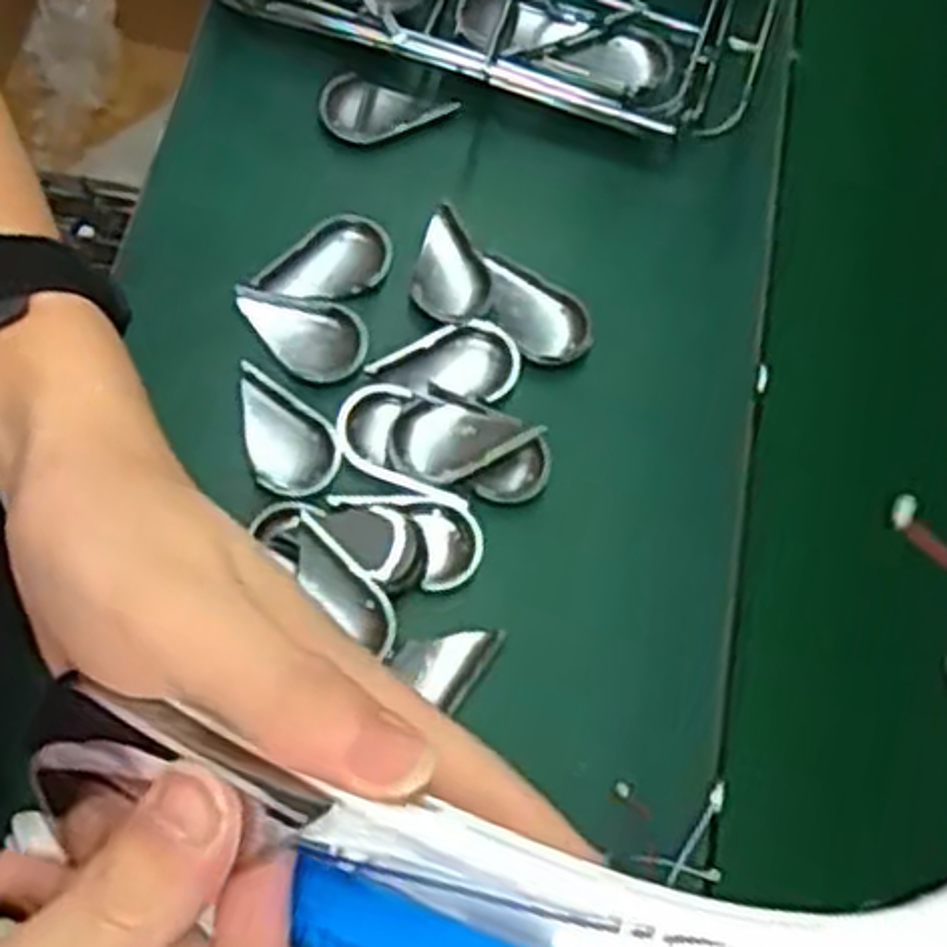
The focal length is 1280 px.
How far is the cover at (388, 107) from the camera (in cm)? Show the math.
Opposite edges: (326, 83), (450, 117)
Actual span ~ 8.3 cm
Apparent span = sqrt((450 - 326)**2 + (117 - 83)**2) = 129 px
Depth = focal length * actual span / apparent span = 1280 * 8.3 / 129 = 82.4 cm
